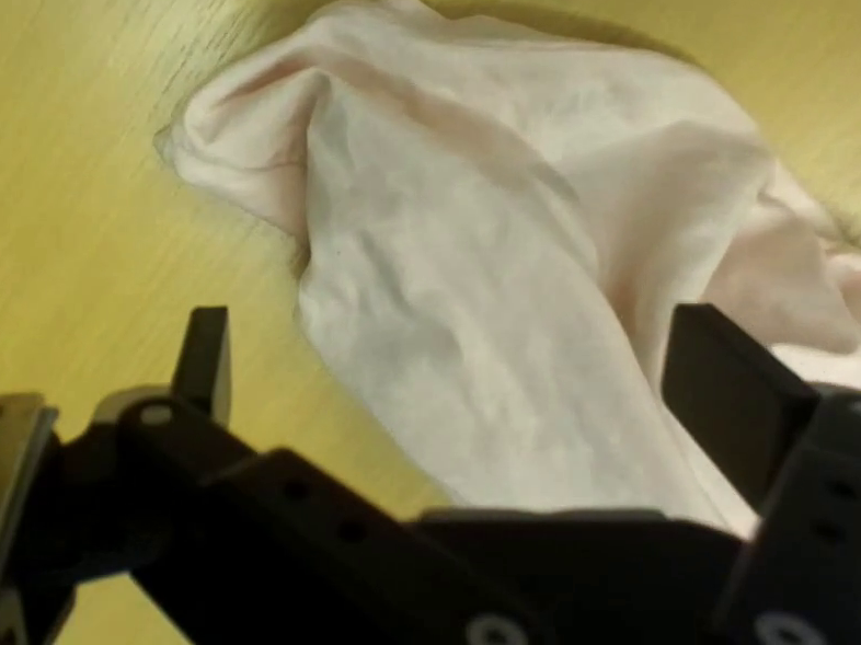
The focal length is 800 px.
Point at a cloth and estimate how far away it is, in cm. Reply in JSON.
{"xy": [531, 188], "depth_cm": 28.3}
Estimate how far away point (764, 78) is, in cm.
31.3
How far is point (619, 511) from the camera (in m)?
0.100
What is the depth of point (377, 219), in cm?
27.6
